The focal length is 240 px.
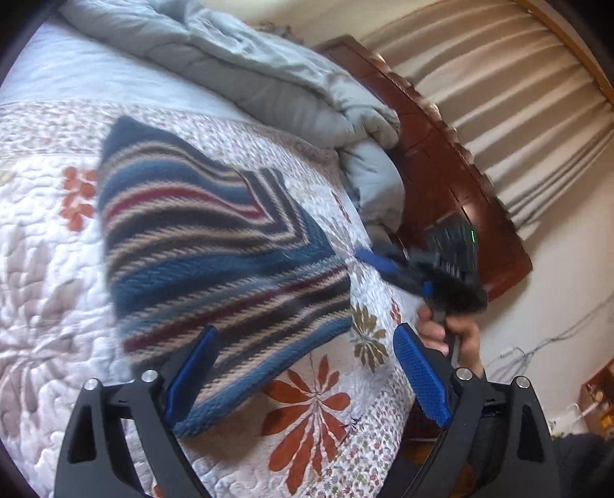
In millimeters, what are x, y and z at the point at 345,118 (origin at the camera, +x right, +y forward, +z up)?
(125, 653, 457)

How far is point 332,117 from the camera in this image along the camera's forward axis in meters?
0.60

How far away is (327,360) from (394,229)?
767 millimetres

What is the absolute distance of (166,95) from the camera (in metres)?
0.34

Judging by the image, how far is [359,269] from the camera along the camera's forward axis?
546 mm

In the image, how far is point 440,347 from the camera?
21.8 centimetres

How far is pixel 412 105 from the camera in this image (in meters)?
0.94

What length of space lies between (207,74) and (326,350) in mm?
694

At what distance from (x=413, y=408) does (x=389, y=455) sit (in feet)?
0.59

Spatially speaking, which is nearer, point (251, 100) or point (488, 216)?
point (251, 100)

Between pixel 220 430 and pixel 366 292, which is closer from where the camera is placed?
pixel 220 430

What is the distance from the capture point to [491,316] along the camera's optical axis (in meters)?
0.97

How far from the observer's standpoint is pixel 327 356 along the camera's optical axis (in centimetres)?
30.1

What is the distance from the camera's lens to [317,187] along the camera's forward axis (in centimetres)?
59.0

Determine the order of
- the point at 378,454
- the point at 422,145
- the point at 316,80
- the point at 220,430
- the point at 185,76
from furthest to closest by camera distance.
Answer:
the point at 422,145, the point at 316,80, the point at 185,76, the point at 378,454, the point at 220,430

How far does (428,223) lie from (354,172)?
0.48 meters

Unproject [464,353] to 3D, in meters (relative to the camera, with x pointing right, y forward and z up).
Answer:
(0.189, 0.219, -0.111)

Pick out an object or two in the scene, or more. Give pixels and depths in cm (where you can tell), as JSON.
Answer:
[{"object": "dark wooden bed board", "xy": [453, 172], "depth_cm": 89.5}, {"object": "floral quilt", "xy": [46, 268]}, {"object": "grey duvet", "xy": [268, 77], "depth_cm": 47.7}, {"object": "striped knit garment", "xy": [215, 260]}]
